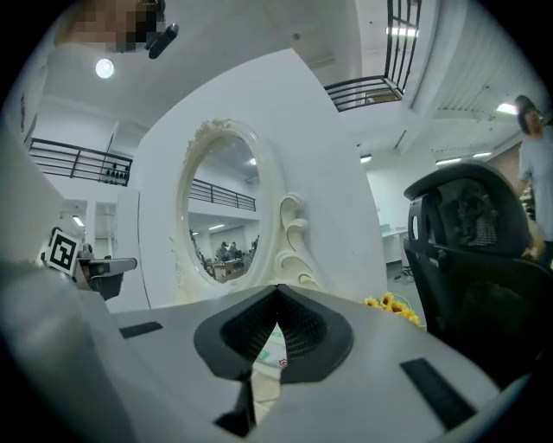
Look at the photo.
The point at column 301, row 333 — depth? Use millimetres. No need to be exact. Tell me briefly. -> Somewhere near 71 mm.
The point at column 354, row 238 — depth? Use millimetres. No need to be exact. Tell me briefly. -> Somewhere near 274 mm.
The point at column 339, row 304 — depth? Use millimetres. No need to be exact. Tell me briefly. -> Somewhere near 71 mm.
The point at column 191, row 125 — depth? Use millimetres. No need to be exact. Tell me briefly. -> Somewhere near 543 mm.
